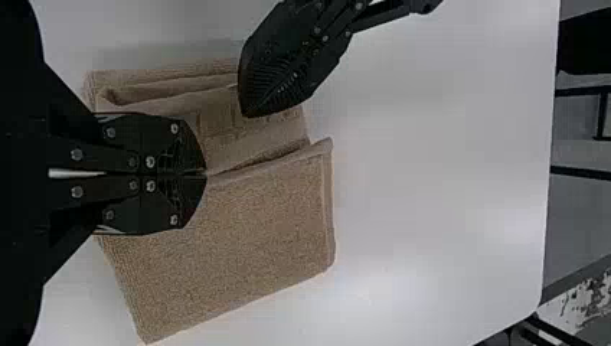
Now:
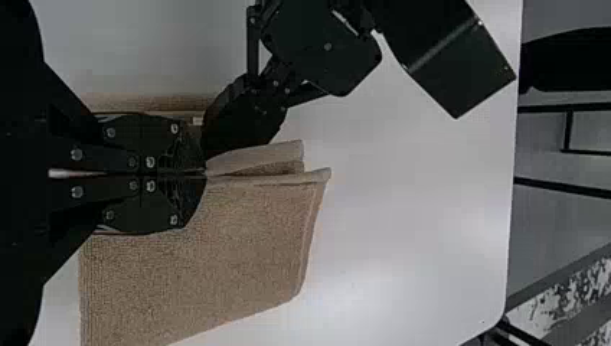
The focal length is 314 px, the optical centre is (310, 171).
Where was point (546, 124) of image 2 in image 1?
[579, 108]
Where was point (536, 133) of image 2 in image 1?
[569, 118]
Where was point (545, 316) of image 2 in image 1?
[576, 312]
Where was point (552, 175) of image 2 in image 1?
[584, 163]
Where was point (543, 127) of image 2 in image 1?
[575, 113]
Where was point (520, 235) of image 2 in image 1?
[549, 227]
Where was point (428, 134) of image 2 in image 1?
[458, 111]
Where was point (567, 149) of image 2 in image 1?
[600, 136]
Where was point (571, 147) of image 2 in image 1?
[604, 134]
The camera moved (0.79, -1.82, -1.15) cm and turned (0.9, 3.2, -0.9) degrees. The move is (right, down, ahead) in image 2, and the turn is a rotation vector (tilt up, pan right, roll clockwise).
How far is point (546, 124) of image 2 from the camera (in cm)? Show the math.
In image 1: (579, 108)
Lens distortion: small
Without the rotation = (579, 108) rotated by (-0.9, -3.2, 0.9) degrees = (550, 120)
Shift in x = 550 - 546 = 4 px, too small to triangulate
Estimated depth ≈ 206.4 cm
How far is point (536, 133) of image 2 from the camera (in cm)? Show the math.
In image 1: (569, 118)
Lens distortion: small
Without the rotation = (569, 118) rotated by (-0.9, -3.2, 0.9) degrees = (541, 129)
Shift in x = 541 - 536 = 5 px, too small to triangulate
Estimated depth ≈ 202.5 cm
